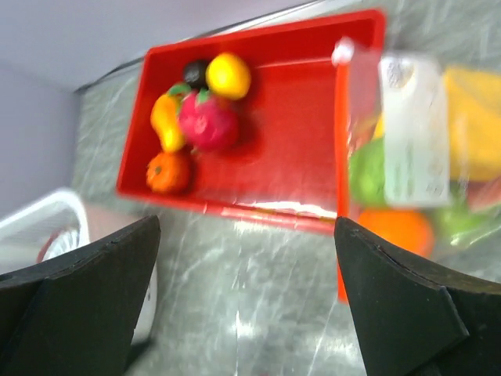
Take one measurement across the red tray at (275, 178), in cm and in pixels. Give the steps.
Real span ≈ 28.7 cm
Opposite edges: (227, 215), (268, 28)
Span in the image = √((268 − 227)² + (215 − 28)²) = 191 px
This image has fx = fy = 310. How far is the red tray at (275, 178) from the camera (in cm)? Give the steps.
Depth = focal length × real span ÷ span in the image = 310 × 28.7 ÷ 191 = 46.6 cm
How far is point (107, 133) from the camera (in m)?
0.73
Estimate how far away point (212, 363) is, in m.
0.49
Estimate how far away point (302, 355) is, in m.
0.43
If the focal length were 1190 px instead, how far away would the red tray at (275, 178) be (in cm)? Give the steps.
Depth = focal length × real span ÷ span in the image = 1190 × 28.7 ÷ 191 = 178.8 cm
